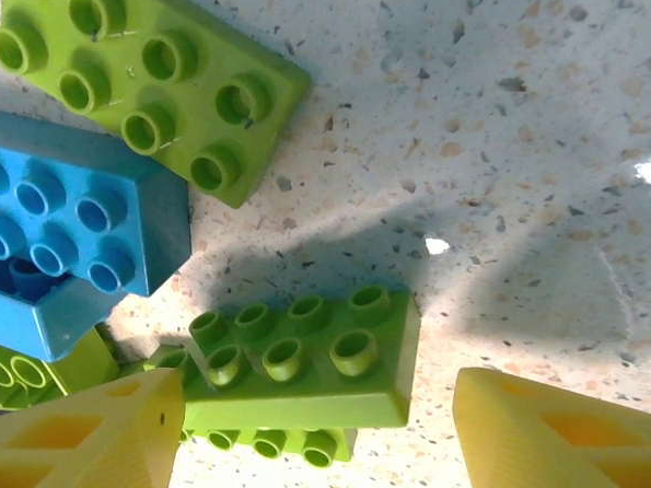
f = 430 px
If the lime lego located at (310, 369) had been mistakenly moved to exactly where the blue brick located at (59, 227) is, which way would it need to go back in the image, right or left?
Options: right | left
right
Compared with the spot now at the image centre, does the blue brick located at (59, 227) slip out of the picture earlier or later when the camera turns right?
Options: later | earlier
earlier
